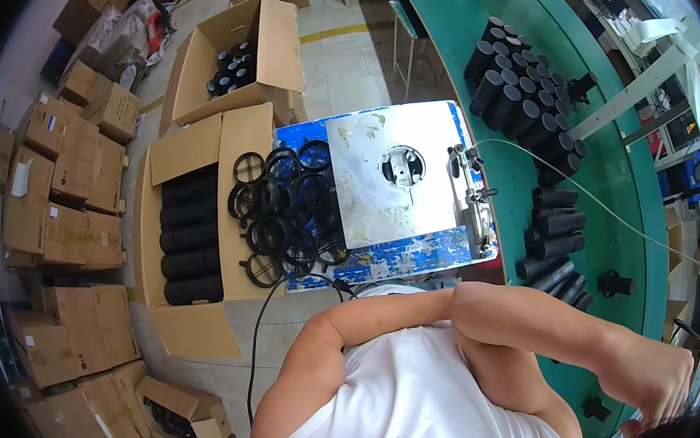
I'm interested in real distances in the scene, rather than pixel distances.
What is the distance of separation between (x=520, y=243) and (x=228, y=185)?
0.871 meters

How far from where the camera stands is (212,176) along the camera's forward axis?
33.58 inches

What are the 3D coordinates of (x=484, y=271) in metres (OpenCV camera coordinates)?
(0.702, 0.277, 1.190)

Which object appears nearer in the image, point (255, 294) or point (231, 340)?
point (255, 294)

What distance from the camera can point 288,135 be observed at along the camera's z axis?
74.5 cm

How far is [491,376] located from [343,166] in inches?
18.91

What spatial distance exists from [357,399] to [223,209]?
64.8 cm

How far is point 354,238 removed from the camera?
1.741ft

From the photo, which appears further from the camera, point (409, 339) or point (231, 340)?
point (231, 340)

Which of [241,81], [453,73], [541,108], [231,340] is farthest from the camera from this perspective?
[241,81]

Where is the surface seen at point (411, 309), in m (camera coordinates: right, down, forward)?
(0.096, 0.141, 0.374)

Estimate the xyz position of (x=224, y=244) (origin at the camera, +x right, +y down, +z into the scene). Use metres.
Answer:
(-0.366, 0.074, 0.677)

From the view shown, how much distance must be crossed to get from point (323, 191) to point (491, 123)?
539mm

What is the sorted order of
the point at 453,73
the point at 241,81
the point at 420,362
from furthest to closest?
the point at 241,81 → the point at 453,73 → the point at 420,362

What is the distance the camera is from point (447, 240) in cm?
65.9

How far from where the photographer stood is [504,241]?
623 millimetres

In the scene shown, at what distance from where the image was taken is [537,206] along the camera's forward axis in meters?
0.592

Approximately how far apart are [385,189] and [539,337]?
1.378 ft

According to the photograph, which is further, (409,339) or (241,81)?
(241,81)

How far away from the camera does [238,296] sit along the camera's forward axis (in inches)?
25.45

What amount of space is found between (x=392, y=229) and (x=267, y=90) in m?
0.700

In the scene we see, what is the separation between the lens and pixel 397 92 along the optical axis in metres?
1.456

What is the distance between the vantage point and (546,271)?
0.554 metres
